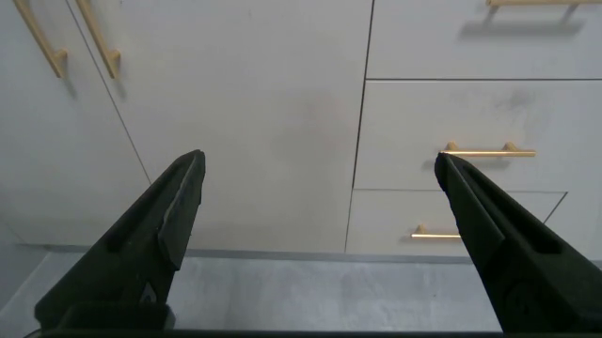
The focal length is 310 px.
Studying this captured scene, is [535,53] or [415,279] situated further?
[415,279]

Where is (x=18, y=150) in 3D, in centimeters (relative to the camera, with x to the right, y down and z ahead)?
(-51.5, -3.1, 55.4)

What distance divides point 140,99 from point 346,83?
314 millimetres

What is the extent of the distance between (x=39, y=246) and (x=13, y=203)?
8.42 inches

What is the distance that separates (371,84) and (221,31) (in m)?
0.214

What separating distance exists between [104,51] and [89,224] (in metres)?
0.467

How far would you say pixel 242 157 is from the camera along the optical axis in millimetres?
535

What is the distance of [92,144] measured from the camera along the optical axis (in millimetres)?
538

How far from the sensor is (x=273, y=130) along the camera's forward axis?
1.627 feet

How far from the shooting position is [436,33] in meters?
0.392

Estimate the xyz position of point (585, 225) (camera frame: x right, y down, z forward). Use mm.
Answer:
(585, 121, 630)

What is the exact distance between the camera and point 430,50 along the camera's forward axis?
40.6 cm

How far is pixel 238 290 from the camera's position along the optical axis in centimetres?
74.1

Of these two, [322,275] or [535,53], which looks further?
[322,275]

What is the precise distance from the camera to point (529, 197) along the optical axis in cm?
58.1

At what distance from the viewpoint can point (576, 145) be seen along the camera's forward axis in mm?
503

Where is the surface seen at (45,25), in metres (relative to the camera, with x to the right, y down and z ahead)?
(-0.338, -0.188, 0.403)

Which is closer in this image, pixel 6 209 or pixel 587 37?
pixel 587 37

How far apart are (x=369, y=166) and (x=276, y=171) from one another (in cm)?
16.4

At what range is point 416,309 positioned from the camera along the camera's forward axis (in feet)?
2.279

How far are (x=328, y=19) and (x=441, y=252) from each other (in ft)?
1.853
